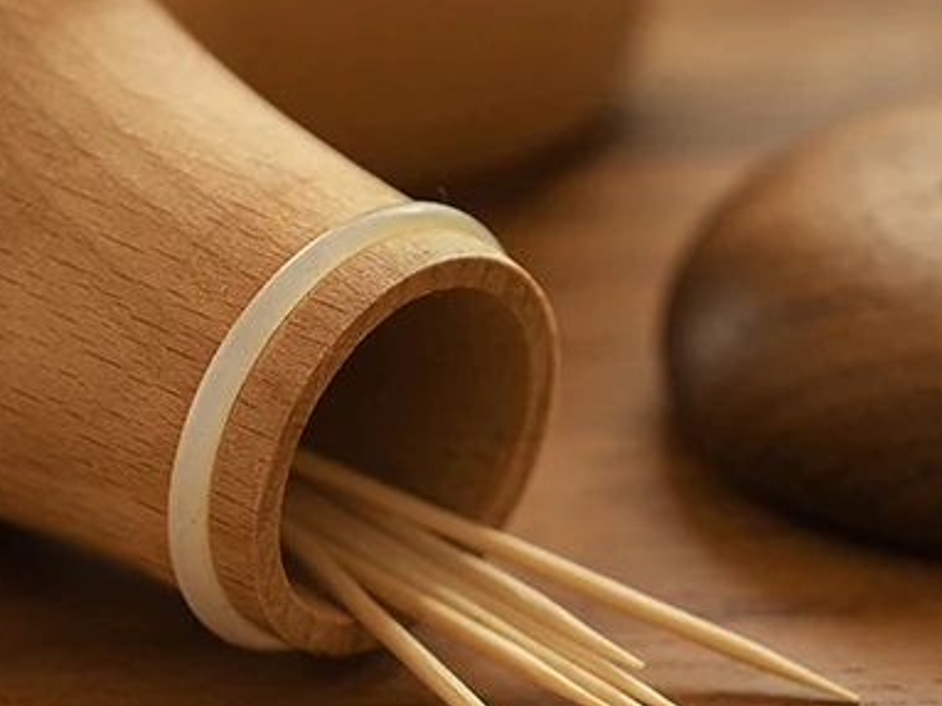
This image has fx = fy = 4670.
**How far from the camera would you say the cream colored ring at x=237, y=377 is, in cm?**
29 cm

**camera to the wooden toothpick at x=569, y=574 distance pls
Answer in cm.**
30 cm

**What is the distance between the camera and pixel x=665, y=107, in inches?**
15 in

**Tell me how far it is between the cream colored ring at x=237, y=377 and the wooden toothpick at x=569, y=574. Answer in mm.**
27 mm

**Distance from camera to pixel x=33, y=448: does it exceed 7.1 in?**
yes

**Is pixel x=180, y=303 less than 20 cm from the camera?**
no

